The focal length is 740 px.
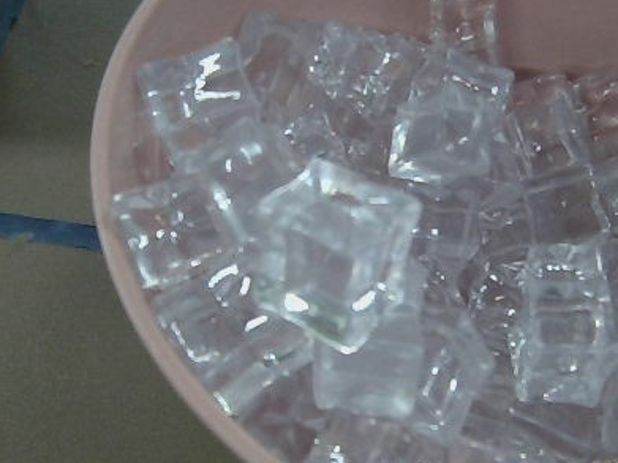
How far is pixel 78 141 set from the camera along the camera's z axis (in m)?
0.28

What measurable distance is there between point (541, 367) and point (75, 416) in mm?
137

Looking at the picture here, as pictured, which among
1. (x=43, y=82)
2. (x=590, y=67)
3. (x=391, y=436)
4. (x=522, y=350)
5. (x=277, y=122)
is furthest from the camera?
(x=43, y=82)

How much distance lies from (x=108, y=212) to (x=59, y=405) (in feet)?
0.33

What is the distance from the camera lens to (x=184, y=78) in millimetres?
186

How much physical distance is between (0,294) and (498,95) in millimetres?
170

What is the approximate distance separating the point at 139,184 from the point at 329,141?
0.205ft

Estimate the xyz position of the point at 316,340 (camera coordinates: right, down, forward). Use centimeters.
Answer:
(0.2, 2.4, 15.8)

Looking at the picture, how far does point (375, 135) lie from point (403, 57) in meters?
0.03

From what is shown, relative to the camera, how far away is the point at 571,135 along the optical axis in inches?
8.54

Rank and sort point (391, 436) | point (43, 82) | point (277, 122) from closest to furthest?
point (391, 436) → point (277, 122) → point (43, 82)

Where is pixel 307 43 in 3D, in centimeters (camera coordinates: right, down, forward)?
(0.0, -5.5, 22.0)

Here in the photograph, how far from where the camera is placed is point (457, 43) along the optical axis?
0.23m

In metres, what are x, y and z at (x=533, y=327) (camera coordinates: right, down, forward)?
(0.057, 0.024, 0.182)

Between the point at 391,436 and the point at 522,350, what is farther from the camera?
the point at 522,350

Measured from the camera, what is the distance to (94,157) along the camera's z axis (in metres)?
0.16

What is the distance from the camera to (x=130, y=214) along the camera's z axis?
15.5 centimetres

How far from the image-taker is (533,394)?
17.3cm

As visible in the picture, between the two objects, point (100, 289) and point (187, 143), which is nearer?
point (187, 143)

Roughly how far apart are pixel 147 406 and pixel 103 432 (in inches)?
0.56

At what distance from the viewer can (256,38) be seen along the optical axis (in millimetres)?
212

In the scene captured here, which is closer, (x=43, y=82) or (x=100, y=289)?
(x=100, y=289)

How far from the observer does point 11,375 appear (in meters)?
0.23
